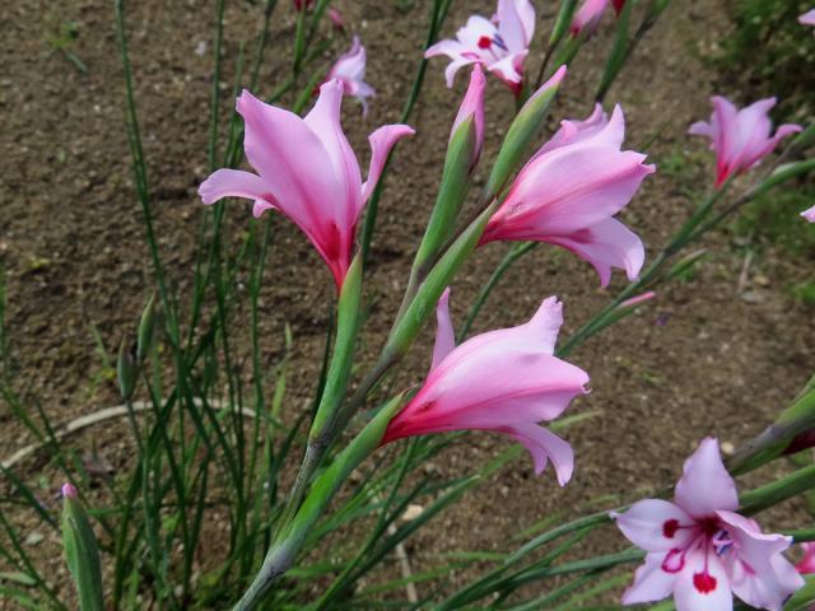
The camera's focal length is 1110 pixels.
The straight-line distance between the flower petal near (338, 150) and the spot at pixel (614, 197) is 6.9 centimetres.
The estimated depth of the green sepal near (340, 350) from the camera is 26.0 centimetres.
The camera's distance to the flower petal near (338, 150) comes out to 27.7 centimetres.
In this image, the depth of the gladiolus flower bud near (524, 133) is roughly 27.0 centimetres.
The spot at pixel (473, 400) lies at roughly 26.5 centimetres from the camera.
The Euclidean distance from the gladiolus flower bud near (524, 133) to the green sepal near (340, 350) measures 6.9 centimetres.
